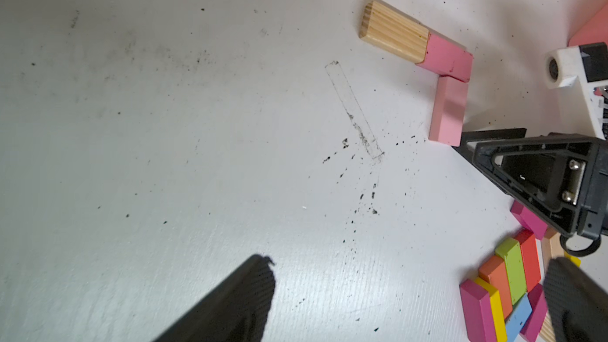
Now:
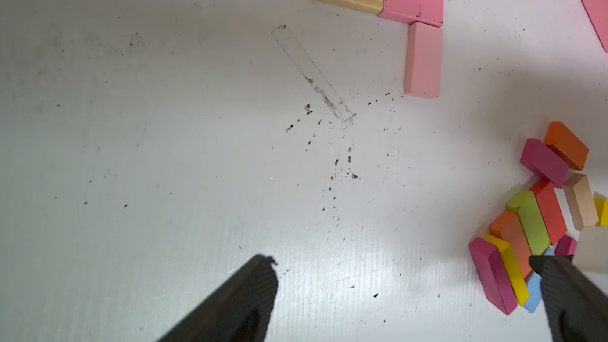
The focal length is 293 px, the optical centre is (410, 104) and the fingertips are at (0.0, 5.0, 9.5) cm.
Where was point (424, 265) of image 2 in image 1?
[421, 303]
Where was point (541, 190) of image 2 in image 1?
[525, 240]
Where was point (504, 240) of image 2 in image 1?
[490, 283]
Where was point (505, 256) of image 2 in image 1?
[491, 298]
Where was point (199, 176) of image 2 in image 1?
[239, 198]
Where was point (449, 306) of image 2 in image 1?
out of view
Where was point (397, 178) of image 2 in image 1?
[410, 217]
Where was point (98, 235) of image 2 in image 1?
[134, 250]
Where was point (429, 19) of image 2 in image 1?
[458, 74]
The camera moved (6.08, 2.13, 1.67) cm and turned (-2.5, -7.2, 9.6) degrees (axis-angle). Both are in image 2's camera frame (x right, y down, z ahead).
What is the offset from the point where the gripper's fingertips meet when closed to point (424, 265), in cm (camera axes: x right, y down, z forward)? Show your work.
Same point in image 1: (421, 303)
Lens distortion: small
Without the rotation = (421, 303) rotated by (2.5, 7.2, -9.6) degrees = (489, 281)
Shift in x = 489 − 424 = 65 px
Pixels from centre = 489 − 410 = 79 px
Depth = (focal length × move right − pixels from centre × move ahead) / shift = (293 × 6.08 − 79 × 1.67) / 65 = (1781.44 − 131.93) / 65 = 1649.51 / 65 = 25.4 cm
Right of the camera ≈ 1.2 cm
Down from the camera ≈ 13.0 cm
From the fingertips = (right, down, depth) − fingertips = (1.2, 13.0, 25.4) − (0.0, 5.0, 9.5) = (1.2, 8.0, 15.9) cm
Is that point where the fingertips would close? no
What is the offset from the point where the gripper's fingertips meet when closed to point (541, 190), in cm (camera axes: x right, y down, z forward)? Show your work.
Same point in image 1: (525, 240)
Lens distortion: small
Without the rotation = (525, 240) rotated by (2.5, 7.2, -9.6) degrees = (589, 208)
Shift in x = 589 − 541 = 48 px
Pixels from centre = 589 − 410 = 179 px
Depth = (focal length × move right − pixels from centre × move ahead) / shift = (293 × 6.08 − 179 × 1.67) / 48 = (1781.44 − 298.93) / 48 = 1482.51 / 48 = 30.9 cm
Right of the camera ≈ 13.7 cm
Down from the camera ≈ 8.5 cm
From the fingertips = (right, down, depth) − fingertips = (13.7, 8.5, 30.9) − (0.0, 5.0, 9.5) = (13.7, 3.5, 21.4) cm
Is that point where the fingertips would close? no
